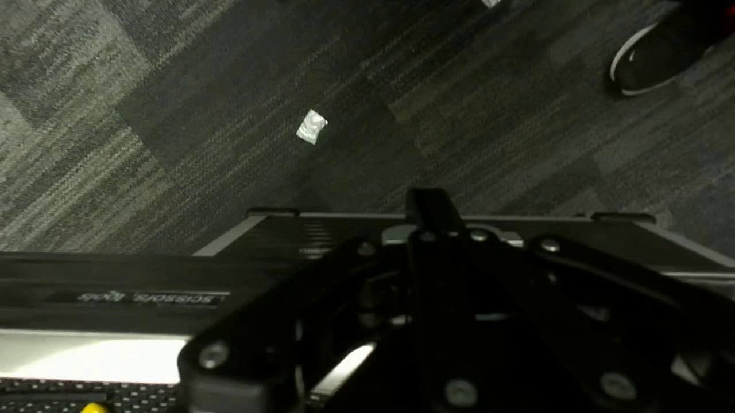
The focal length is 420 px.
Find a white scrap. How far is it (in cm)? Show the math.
Location: (311, 126)
Endpoints: (304, 140), (319, 114)
Size in pixels = sqrt((319 - 304)^2 + (140 - 114)^2) = 30 px
Actual size ≈ 6.9 cm
Depth = focal length * actual size / size in pixels = 420 * 6.9 / 30 = 96.6 cm
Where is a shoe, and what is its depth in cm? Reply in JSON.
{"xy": [649, 59], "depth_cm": 86.2}
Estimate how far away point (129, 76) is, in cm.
99.1
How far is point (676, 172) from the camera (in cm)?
93.2
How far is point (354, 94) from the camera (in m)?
0.955
